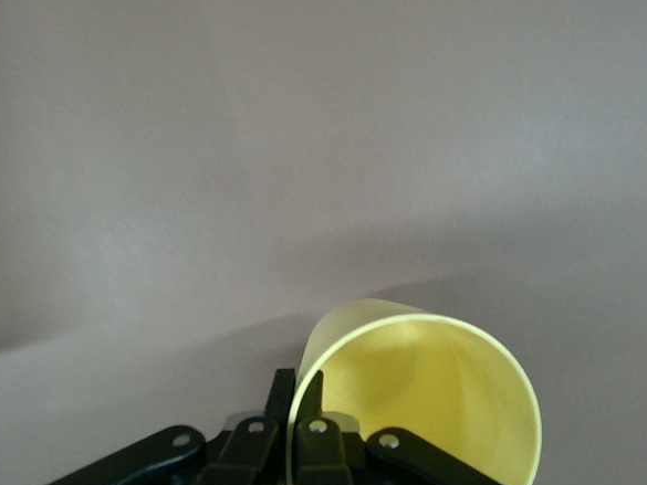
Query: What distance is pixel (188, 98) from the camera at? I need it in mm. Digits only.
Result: 248
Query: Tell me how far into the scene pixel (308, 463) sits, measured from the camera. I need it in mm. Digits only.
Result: 97
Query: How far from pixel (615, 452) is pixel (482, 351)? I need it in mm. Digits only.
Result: 198
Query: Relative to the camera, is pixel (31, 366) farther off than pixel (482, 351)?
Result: yes
